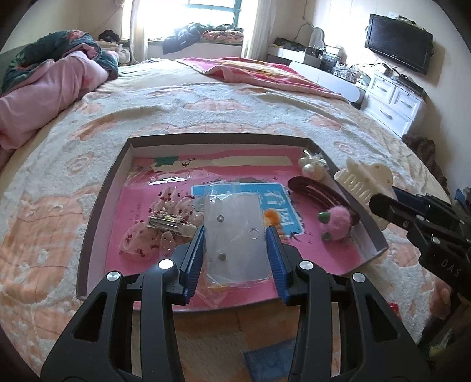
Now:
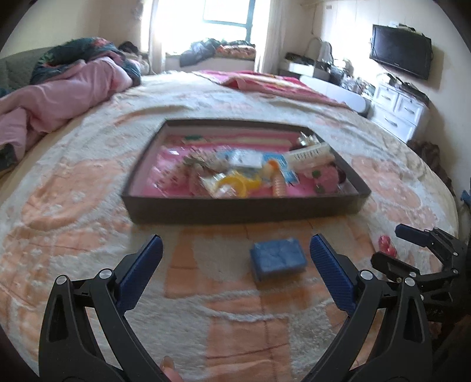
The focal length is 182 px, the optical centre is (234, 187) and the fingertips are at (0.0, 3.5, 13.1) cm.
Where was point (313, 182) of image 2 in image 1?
[320, 228]
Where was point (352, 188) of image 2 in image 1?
[367, 238]
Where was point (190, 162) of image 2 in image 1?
[156, 226]
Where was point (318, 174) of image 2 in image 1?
[326, 218]
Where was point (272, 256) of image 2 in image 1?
[270, 367]
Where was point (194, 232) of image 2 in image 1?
[175, 328]
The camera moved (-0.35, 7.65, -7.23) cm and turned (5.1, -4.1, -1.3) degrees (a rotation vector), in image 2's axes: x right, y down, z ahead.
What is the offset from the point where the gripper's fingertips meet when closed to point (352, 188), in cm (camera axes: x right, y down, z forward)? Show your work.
Same point in image 1: (367, 238)
Lens distortion: too large to triangulate
Estimated depth ≈ 23.2 cm
Right of the camera ≈ 17.7 cm
Down from the camera ≈ 0.2 cm
Offset = (right, down, depth) - fingertips = (17.7, 0.2, 23.2) - (0.0, 3.5, 13.1) = (17.7, -3.3, 10.1) cm
Between the fingers? no
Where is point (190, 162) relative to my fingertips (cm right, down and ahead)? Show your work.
Same point in image 1: (156, 226)
Lens distortion: small
Without the rotation = (156, 226) rotated by (-5.1, 4.1, 1.3) degrees = (168, 240)
Shift in y = 240 - 162 = 78 px
Pixels from centre = 240 - 187 = 53 px
Depth = (focal length × move down - pixels from centre × move ahead) / shift = (182 × 7.65 - 53 × (-7.23)) / 78 = (1392.3 - (-383.19)) / 78 = 1775.49 / 78 = 22.8 cm
Right of the camera ≈ -5.8 cm
Down from the camera ≈ -3.1 cm
Offset = (right, down, depth) - fingertips = (-5.8, -3.1, 22.8) - (0.0, 3.5, 13.1) = (-5.8, -6.6, 9.7) cm
Between the fingers? no
